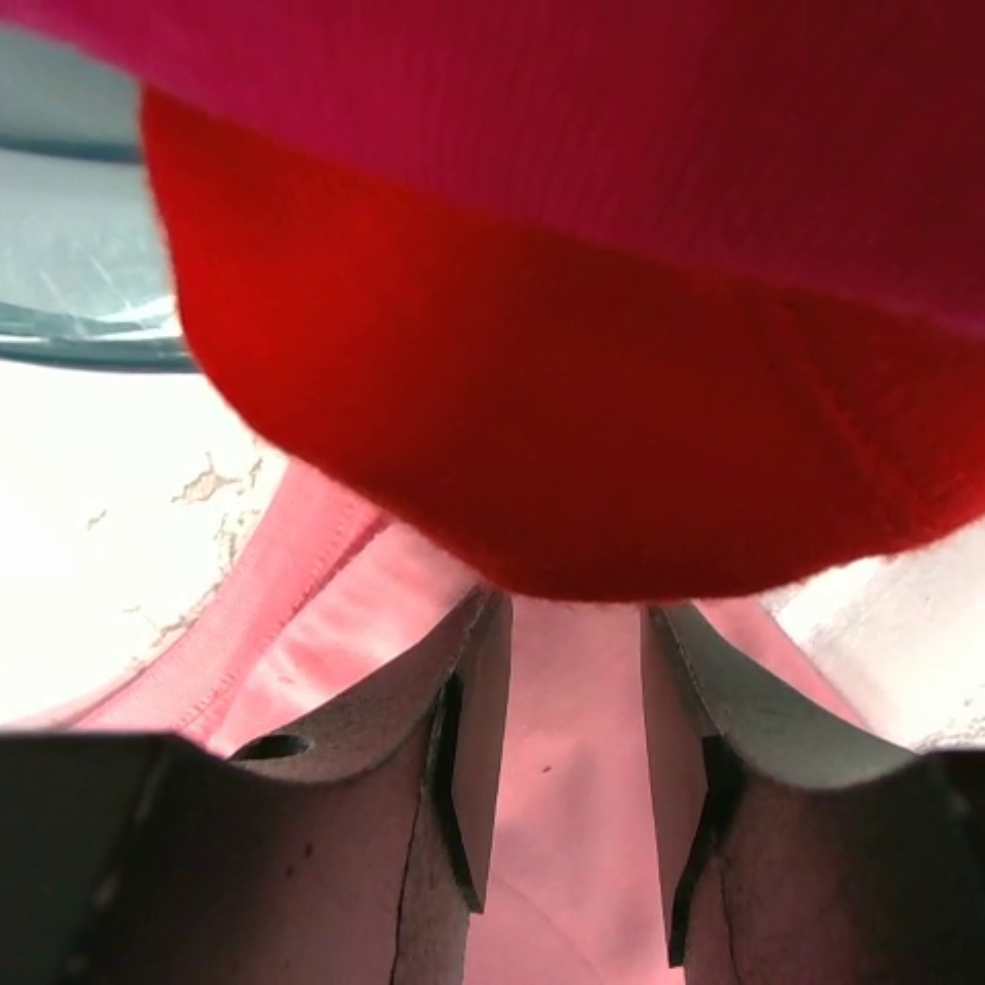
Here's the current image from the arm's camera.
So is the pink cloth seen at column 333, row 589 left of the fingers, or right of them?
left

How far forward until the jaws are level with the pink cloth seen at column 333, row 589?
1.1cm

